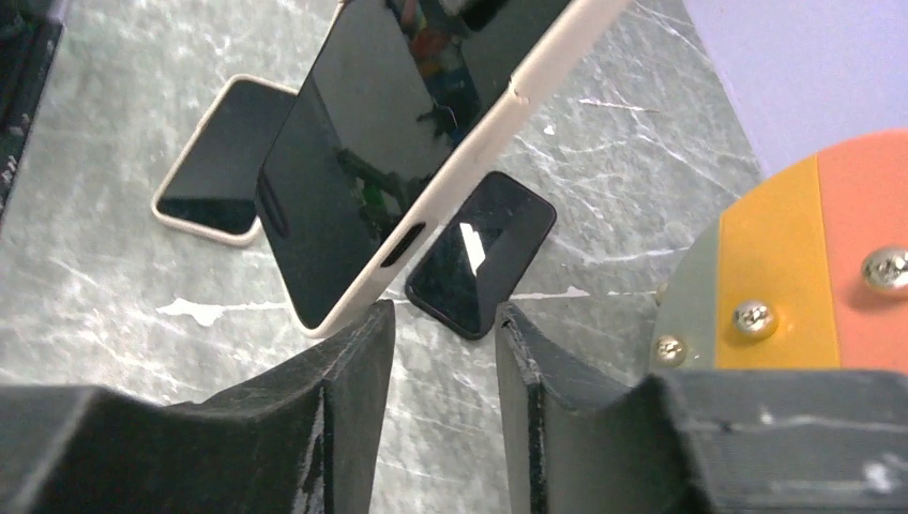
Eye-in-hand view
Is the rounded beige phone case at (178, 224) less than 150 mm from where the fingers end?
No
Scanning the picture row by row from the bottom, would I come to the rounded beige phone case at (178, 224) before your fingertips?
No.
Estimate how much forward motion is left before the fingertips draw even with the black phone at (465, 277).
I'd say 144 mm.
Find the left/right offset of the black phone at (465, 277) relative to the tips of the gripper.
Maybe 7 mm to the right.
